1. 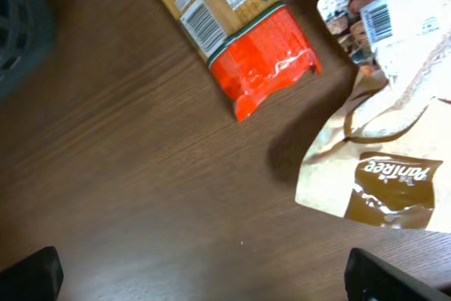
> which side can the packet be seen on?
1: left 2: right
2: right
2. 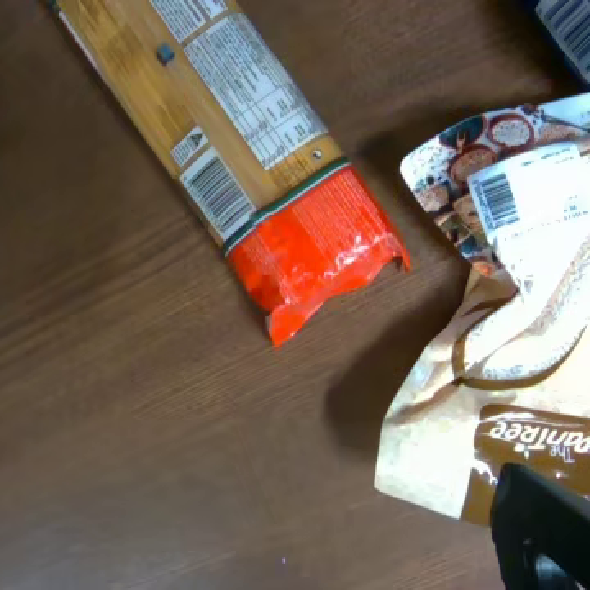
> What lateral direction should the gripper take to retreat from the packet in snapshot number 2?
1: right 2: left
1: right
